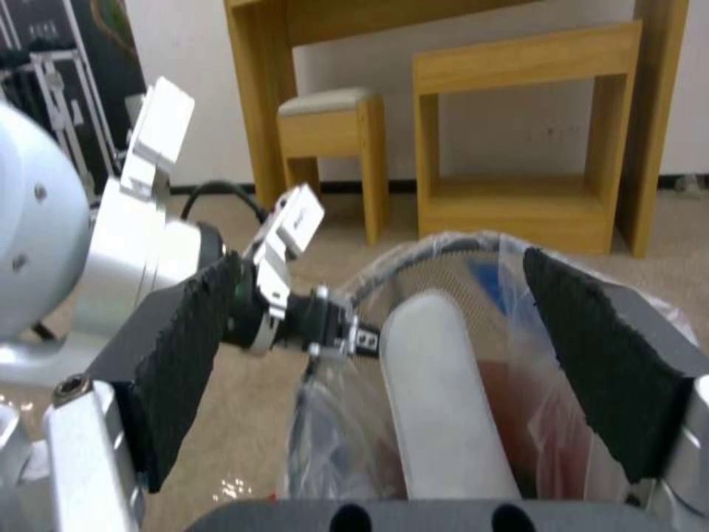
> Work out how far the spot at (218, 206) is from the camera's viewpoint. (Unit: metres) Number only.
2.03
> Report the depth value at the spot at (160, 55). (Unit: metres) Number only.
2.00
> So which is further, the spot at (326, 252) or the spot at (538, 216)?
spot at (326, 252)
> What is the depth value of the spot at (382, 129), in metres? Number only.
1.40
